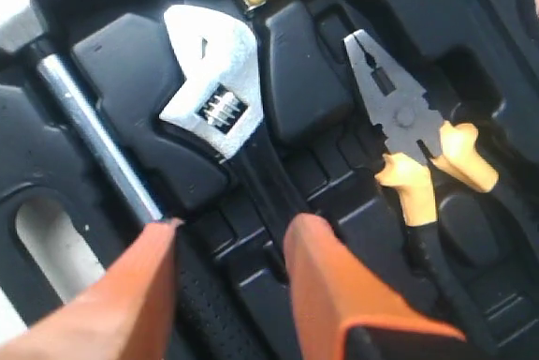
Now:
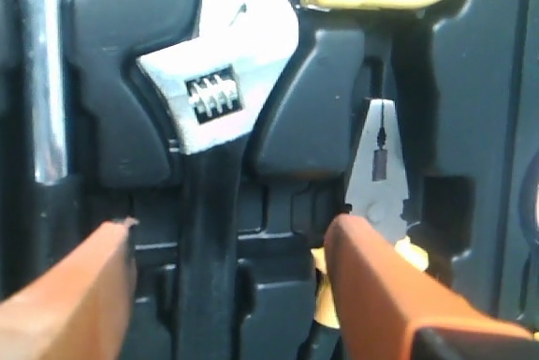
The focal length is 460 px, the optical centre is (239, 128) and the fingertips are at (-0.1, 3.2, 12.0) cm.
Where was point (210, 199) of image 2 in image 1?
[263, 181]
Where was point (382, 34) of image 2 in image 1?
out of view
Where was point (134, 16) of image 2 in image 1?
[141, 92]
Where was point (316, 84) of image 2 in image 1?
[288, 56]
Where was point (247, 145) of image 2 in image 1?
[268, 129]
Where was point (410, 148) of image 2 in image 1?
[400, 54]
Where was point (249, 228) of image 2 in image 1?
[318, 184]
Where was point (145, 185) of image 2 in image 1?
[214, 195]
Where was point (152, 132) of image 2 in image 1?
[198, 158]
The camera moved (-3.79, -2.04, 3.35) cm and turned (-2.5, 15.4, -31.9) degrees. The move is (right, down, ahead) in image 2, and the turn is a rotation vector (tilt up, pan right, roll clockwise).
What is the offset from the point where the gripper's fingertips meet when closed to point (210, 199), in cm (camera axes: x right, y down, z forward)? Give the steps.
Match in image 1: (263, 181)
Lens distortion: small
Corrected for the turn = (263, 181) rotated by (2.5, -15.4, 31.9) degrees = (117, 133)
Disparity in x = 117 - 210 = -93 px
Pixels from centre = 117 - 239 = -122 px
Depth = (focal length * move right - pixels from centre * move ahead) / disparity = (460 * (-3.79) - (-122) * 3.35) / (-93) = (-1743.4 - (-408.7)) / (-93) = -1334.7 / (-93) = 14.4 cm
Right of the camera = (x - centre x) * depth / focal length = (210 - 239) * 14.4 / 460 = -0.9 cm
Down from the camera = (y - centre y) * depth / focal length = (199 - 128) * 14.4 / 460 = 2.2 cm
Offset = (right, down, depth) - fingertips = (-0.9, 2.2, 14.4) - (-0.1, 3.2, 12.0) = (-0.8, -1.0, 2.4) cm
Between the fingers? no
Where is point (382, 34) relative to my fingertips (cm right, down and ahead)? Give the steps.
Match in image 1: out of view, so can't triangulate
Depth: about 16.7 cm
Right of the camera = (x - centre x) * depth / focal length = (382 - 239) * 16.7 / 460 = 5.2 cm
Down from the camera = (y - centre y) * depth / focal length = (34 - 128) * 16.7 / 460 = -3.4 cm
Offset = (right, down, depth) - fingertips = (5.2, -3.4, 16.7) - (-0.1, 3.2, 12.0) = (5.3, -6.6, 4.7) cm
Between the fingers? no
